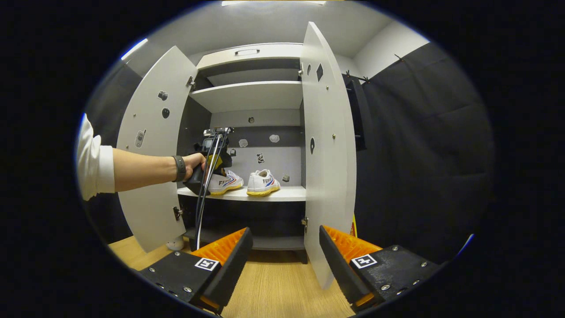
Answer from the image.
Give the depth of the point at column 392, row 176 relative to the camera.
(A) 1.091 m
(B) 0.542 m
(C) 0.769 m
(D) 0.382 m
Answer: C
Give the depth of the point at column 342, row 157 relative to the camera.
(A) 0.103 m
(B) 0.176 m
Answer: B
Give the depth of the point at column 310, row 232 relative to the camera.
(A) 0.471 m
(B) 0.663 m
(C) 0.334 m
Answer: C
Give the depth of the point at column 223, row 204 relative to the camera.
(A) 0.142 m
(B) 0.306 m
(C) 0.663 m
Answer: C
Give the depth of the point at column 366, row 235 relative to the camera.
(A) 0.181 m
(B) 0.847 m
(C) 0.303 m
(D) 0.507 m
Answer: B
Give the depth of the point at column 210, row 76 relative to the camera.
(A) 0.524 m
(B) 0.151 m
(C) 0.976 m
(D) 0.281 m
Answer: A
